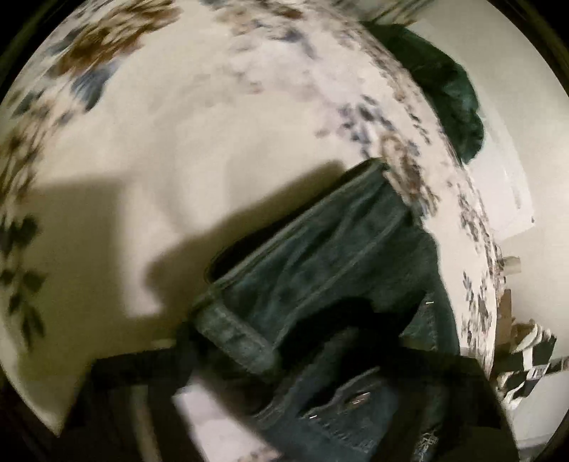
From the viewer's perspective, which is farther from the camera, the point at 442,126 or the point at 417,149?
the point at 442,126

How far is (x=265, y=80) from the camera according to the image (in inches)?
4.88

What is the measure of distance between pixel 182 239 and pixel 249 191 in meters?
0.040

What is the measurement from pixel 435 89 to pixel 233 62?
38.21 inches

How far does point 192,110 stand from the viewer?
0.096 metres

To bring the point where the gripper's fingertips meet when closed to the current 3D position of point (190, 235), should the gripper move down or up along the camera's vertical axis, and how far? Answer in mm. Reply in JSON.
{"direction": "up", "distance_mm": 37}

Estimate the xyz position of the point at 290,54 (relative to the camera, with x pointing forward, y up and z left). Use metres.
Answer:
(0.147, 0.173, -0.004)

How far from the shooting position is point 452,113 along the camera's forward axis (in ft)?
1.956

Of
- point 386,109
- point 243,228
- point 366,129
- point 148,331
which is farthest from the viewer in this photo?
point 386,109

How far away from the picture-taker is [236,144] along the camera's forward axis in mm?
105

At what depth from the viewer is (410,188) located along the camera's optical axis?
19.5 cm

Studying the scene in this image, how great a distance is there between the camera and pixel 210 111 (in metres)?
0.100

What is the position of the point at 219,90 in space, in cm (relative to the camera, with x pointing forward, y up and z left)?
(10.5, 9.1, 4.0)

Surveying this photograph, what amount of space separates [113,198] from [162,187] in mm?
25

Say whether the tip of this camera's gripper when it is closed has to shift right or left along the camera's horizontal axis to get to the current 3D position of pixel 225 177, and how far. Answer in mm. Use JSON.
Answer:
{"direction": "left", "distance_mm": 29}

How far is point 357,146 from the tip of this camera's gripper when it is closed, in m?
0.129

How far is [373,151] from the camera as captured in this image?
17.0cm

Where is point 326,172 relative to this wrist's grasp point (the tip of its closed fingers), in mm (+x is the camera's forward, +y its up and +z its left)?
(2, 78, -26)

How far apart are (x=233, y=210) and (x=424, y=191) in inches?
9.08

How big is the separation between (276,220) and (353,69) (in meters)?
0.274

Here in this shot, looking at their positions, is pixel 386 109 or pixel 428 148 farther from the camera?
pixel 428 148

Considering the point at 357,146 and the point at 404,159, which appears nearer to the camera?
the point at 357,146

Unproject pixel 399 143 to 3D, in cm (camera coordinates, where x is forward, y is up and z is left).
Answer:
(21.6, 11.7, -13.7)

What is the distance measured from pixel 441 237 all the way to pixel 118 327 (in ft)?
0.995

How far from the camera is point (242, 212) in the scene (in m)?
0.102

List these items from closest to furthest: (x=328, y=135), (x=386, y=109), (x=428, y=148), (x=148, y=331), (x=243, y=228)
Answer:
(x=148, y=331) → (x=243, y=228) → (x=328, y=135) → (x=386, y=109) → (x=428, y=148)

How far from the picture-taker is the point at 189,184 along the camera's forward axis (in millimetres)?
92
